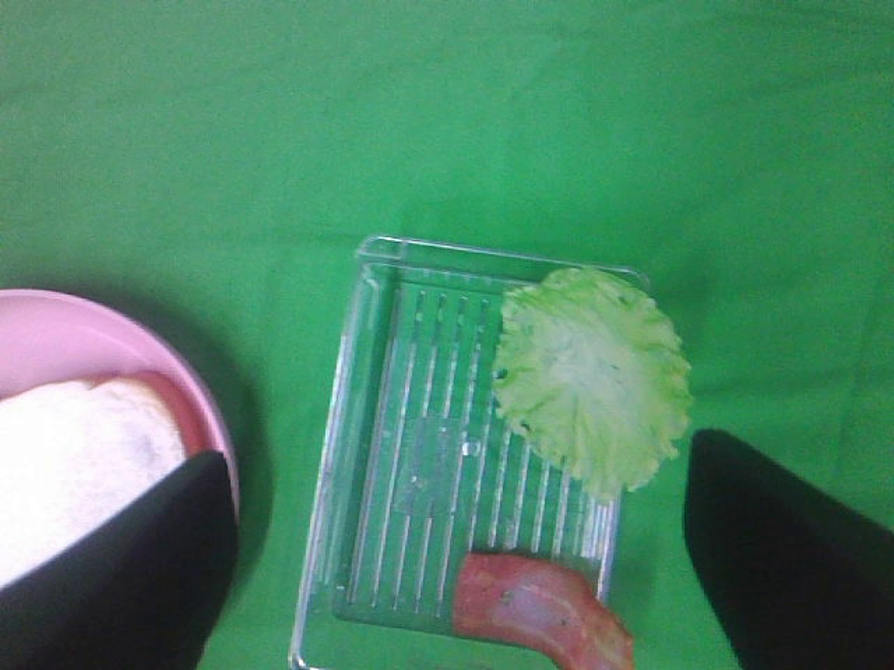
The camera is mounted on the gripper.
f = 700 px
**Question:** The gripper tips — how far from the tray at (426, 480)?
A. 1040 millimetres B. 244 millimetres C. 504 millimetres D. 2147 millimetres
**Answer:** B

